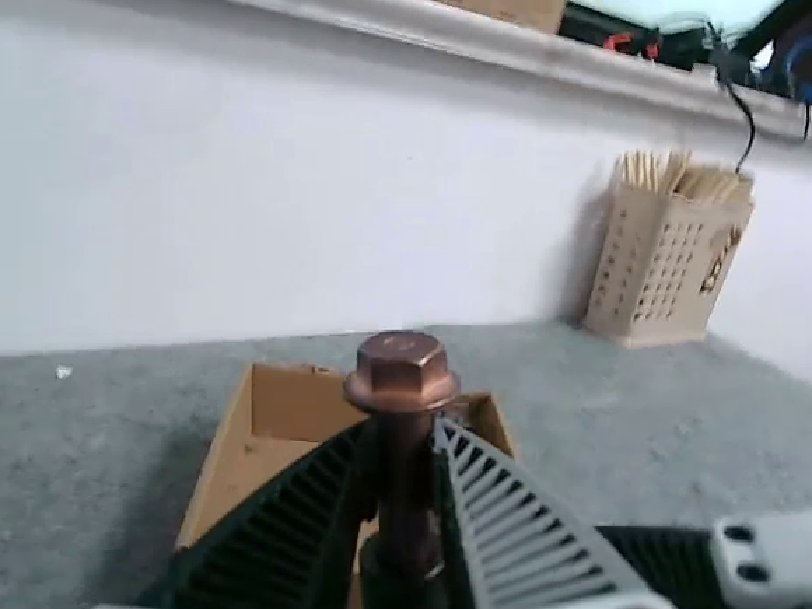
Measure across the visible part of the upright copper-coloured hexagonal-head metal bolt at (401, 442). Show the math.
True size ≈ 4.6 cm
Edge pixels: (401, 332), (401, 574)
Apparent size = 574 - 332 = 242 px
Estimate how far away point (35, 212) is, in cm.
40.2
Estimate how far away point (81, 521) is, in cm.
30.6
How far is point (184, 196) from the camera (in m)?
0.444
